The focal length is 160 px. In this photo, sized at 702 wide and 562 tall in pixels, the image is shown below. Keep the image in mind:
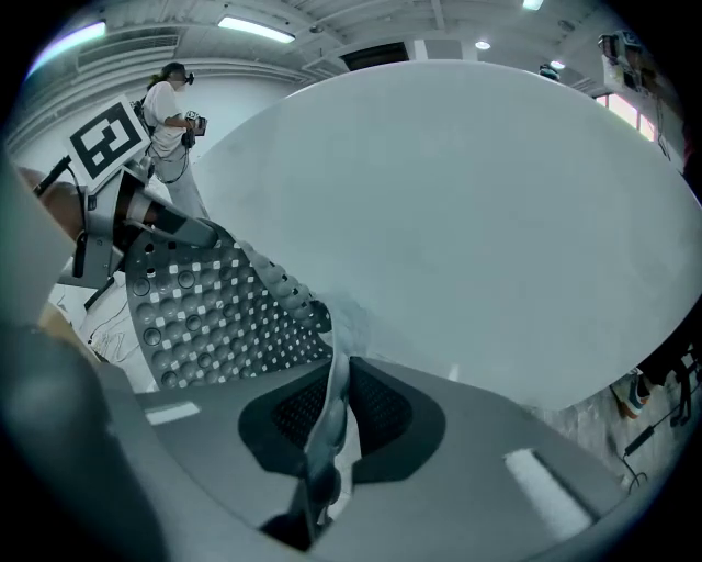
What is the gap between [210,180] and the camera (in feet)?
1.29
